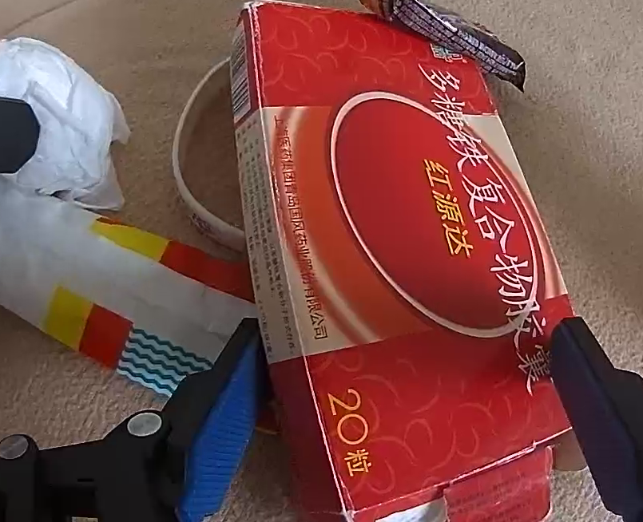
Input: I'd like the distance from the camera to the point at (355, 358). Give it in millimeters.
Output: 103
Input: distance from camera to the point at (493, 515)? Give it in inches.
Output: 3.8
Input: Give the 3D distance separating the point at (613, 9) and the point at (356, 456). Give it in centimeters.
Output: 26.5
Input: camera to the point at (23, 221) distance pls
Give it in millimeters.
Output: 115
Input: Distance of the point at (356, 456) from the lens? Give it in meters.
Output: 0.096
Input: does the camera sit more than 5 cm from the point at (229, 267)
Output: yes
